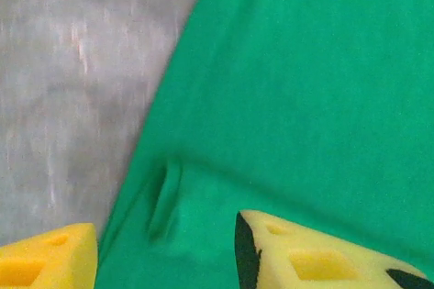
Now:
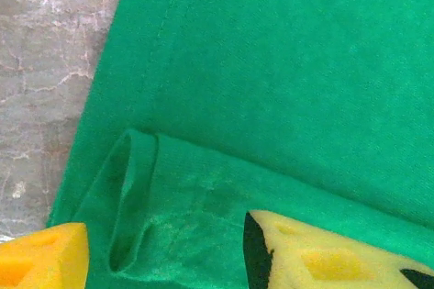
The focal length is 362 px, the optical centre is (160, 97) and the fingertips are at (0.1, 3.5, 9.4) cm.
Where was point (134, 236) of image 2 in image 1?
[164, 224]
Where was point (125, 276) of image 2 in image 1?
[156, 252]
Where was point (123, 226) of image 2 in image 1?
[157, 219]
